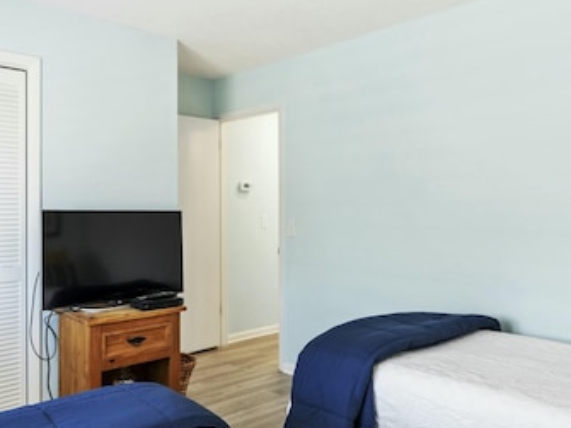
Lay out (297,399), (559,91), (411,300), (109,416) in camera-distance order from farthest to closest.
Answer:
1. (411,300)
2. (559,91)
3. (297,399)
4. (109,416)

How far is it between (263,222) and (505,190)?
2547 mm

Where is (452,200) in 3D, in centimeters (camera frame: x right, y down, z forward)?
(97, -8, 320)

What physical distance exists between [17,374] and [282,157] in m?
2.39

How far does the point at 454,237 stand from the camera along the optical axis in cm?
319

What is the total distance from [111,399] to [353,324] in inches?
56.1

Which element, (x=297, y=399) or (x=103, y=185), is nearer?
(x=297, y=399)

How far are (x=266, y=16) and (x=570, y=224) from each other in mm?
2010

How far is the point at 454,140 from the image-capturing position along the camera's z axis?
3201mm

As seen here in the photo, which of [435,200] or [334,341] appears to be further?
[435,200]

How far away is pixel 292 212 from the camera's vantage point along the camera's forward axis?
4.05m

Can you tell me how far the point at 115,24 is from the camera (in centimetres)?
318

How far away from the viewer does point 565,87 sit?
2.80 metres

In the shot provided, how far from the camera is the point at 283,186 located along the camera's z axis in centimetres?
411

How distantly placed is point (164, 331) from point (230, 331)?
6.54ft

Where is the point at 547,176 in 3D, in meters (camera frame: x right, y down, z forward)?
(1.34, -0.19, 2.87)

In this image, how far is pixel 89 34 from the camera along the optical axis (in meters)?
3.06

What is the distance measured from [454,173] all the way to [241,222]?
2.22 meters

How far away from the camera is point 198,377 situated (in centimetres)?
383

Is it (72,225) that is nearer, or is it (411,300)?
(72,225)

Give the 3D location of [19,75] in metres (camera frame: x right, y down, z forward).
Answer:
(-1.49, -0.77, 2.79)

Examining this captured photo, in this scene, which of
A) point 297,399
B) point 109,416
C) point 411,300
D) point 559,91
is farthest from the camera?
point 411,300

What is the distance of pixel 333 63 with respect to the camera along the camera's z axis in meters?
3.77
